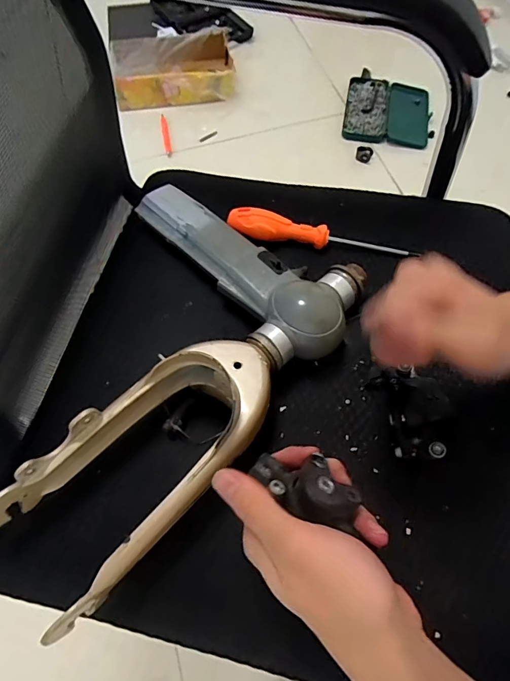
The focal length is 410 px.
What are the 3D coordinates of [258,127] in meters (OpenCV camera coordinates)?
(0.012, -0.663, 1.267)

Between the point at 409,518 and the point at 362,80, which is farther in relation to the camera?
the point at 362,80

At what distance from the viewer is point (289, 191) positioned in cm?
49.2

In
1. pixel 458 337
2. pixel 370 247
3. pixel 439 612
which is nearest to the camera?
pixel 458 337

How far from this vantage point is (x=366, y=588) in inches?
7.23

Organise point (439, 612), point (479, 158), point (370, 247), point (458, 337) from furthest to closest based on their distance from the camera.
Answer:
point (479, 158)
point (370, 247)
point (439, 612)
point (458, 337)

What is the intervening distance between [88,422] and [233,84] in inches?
48.37

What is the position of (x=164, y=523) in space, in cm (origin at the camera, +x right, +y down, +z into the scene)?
(-6.3, 12.7, 28.2)

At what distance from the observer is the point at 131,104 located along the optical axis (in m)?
1.197

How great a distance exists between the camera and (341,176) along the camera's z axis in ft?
3.758

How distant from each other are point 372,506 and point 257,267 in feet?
0.765

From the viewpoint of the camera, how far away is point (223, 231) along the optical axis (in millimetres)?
421

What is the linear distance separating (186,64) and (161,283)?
3.757 feet

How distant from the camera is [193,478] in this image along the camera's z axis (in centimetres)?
29.1

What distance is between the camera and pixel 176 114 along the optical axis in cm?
122.4

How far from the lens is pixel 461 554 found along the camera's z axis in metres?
0.314

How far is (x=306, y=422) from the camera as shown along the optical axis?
14.24 inches

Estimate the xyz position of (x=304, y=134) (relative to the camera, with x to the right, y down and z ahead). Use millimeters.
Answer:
(138, -575, 1133)

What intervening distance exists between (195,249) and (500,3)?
1.684 m

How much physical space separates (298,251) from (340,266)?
63 millimetres

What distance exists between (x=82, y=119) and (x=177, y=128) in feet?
2.977

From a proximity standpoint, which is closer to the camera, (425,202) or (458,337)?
(458,337)

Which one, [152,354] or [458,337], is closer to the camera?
[458,337]
